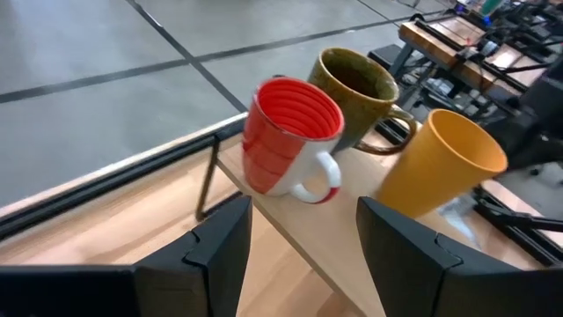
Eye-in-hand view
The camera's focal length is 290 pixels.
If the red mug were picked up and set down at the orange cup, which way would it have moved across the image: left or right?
Right
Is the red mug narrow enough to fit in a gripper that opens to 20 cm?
Yes
